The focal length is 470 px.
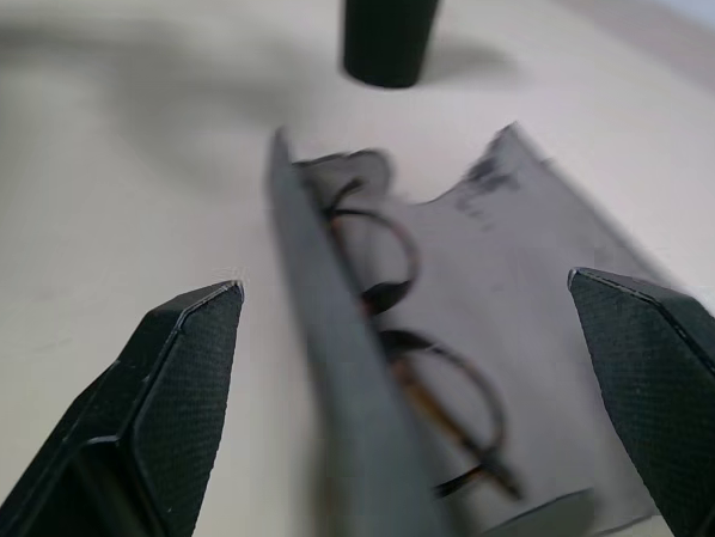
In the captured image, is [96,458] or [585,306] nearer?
[96,458]

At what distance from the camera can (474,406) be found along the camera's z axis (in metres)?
0.138

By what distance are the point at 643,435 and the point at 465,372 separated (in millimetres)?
74

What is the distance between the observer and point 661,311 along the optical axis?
0.240 ft

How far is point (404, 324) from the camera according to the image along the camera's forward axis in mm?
160

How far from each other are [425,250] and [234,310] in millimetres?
102

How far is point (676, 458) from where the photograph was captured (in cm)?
6.8

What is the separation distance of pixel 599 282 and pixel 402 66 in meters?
0.269

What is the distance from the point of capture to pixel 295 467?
12.5 cm

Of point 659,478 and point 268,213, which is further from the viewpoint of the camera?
point 268,213

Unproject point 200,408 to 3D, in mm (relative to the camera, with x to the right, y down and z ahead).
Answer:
(-25, 23, 76)

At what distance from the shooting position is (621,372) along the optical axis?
0.083m

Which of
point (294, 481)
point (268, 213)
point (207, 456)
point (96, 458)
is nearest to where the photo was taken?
point (96, 458)

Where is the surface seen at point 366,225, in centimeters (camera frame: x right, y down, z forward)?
(0.4, -1.7, 18.7)

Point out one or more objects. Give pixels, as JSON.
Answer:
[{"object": "glasses", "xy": [420, 340]}]

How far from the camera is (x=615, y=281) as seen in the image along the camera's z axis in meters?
0.087

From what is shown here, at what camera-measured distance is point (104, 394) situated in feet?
0.200

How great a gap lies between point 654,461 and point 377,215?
0.136m
